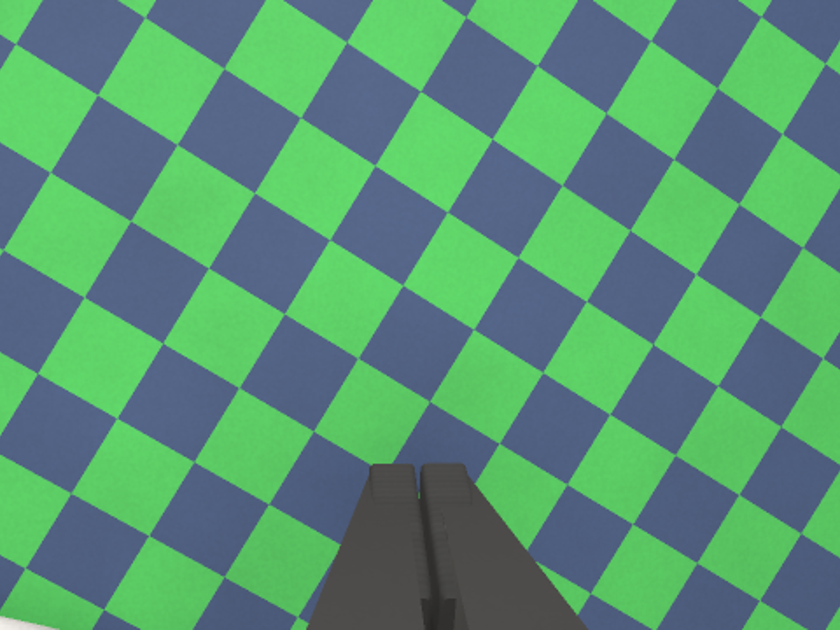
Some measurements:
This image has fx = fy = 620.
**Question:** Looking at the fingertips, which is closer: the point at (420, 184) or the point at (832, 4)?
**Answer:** The point at (420, 184)

